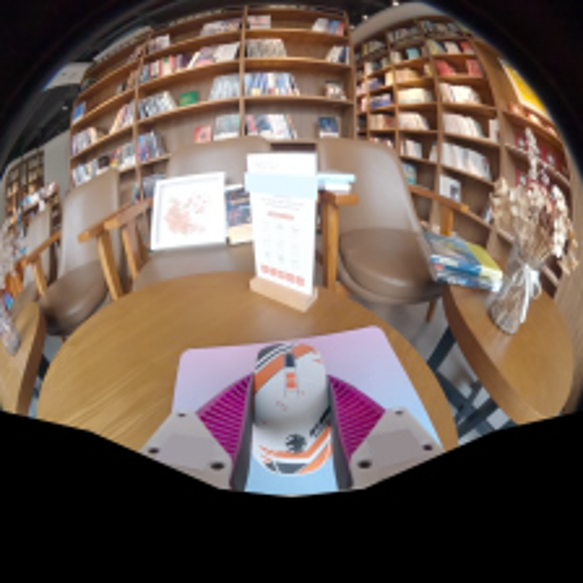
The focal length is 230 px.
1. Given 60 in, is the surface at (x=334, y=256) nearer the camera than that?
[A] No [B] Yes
[B] Yes
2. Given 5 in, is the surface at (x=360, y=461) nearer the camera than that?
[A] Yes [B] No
[A] Yes
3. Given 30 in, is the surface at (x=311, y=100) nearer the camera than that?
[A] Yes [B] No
[B] No
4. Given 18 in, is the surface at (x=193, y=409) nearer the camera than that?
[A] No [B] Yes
[B] Yes
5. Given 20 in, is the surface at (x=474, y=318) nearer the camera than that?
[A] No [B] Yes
[B] Yes
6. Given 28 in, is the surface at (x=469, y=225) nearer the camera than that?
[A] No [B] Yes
[A] No
